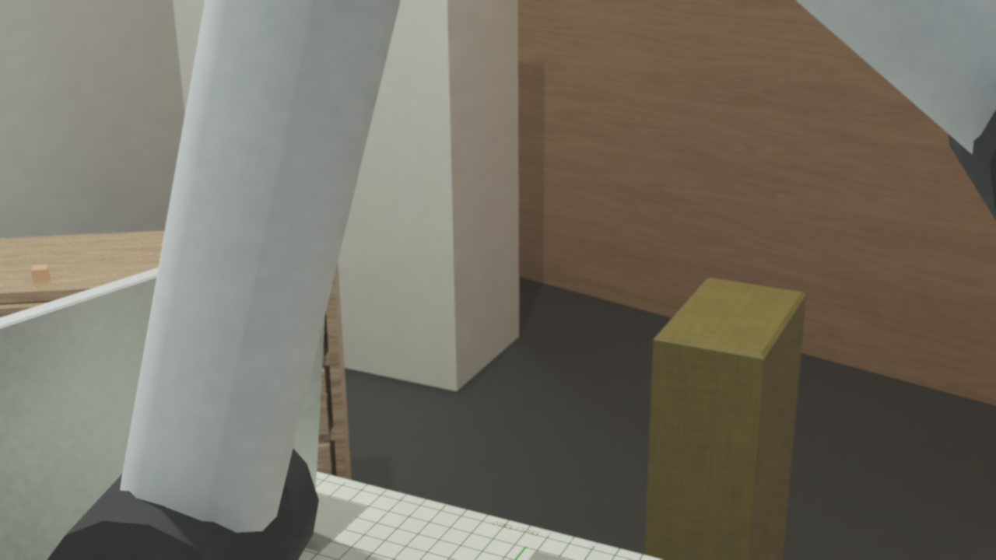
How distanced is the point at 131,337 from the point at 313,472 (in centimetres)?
19.6

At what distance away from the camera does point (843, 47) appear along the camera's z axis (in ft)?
8.555

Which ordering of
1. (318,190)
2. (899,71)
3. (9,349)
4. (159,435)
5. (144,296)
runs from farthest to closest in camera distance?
(144,296), (9,349), (159,435), (318,190), (899,71)

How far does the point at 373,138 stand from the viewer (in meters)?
2.584

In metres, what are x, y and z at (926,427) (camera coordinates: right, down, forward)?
(0.894, 0.308, 2.539)

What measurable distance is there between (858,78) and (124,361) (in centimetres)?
225.7

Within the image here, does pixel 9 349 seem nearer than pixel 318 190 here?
No

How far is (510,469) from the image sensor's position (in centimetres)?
239.5

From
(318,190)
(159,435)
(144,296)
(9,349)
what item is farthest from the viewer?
(144,296)

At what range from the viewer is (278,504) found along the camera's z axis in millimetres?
495

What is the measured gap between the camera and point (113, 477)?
647mm

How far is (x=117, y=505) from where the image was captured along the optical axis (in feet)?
1.517

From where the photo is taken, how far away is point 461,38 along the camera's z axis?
2.476m

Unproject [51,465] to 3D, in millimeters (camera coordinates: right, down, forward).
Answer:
(-225, 93, 612)

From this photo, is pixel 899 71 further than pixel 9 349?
No

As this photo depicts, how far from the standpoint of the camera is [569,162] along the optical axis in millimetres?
3157

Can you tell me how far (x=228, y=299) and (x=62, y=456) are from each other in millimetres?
242

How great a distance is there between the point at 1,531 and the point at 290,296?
272 millimetres

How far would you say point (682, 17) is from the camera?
2.829m

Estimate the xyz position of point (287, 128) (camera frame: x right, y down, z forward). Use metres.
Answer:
(-0.069, -0.050, 0.400)

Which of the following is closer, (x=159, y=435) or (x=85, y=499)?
(x=159, y=435)

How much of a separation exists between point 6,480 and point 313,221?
273 millimetres

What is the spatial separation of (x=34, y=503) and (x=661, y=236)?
2.524 m
